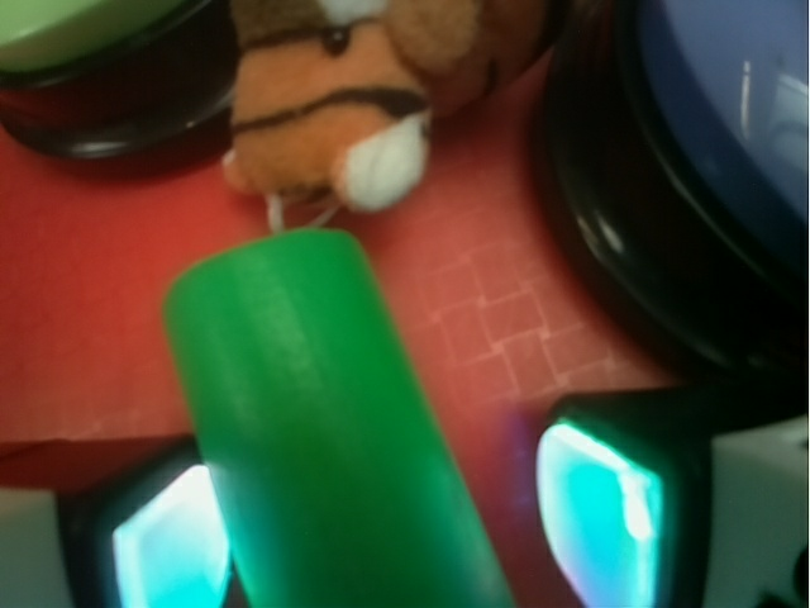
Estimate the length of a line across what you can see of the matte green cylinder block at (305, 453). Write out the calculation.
Physical size ≈ 2.7 cm
Opposite edges: (217, 489), (426, 406)
Size in the image = sqrt((426 - 217)^2 + (489 - 406)^2) = 225 px
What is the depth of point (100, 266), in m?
0.08
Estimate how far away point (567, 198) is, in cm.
6.3
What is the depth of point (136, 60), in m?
0.06
